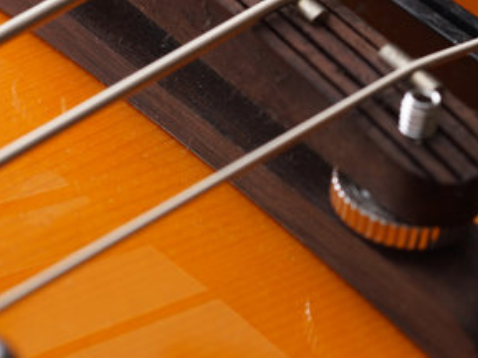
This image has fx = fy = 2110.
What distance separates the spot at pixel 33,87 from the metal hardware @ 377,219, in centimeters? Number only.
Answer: 4.8
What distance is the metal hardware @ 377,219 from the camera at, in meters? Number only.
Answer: 0.193
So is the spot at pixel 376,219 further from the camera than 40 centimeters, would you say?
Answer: No
